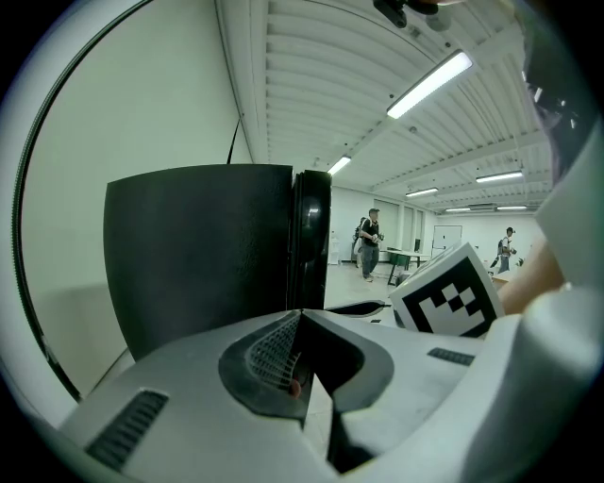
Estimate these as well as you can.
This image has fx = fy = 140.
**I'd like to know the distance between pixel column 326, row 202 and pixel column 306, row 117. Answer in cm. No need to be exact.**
About 284 cm

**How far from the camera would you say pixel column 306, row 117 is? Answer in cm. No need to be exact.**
About 204 cm

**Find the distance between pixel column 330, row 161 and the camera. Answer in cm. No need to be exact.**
About 367 cm

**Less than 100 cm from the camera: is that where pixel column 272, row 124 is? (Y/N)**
N

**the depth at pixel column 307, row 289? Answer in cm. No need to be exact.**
About 18 cm

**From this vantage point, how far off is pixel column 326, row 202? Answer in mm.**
About 172 mm

